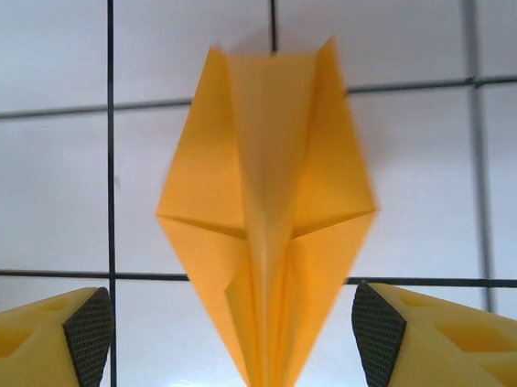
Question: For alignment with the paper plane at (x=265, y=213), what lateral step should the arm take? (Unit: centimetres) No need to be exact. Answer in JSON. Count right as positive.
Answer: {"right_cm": 2}

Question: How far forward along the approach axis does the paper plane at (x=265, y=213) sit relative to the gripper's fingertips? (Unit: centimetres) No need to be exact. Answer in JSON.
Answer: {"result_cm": 9}

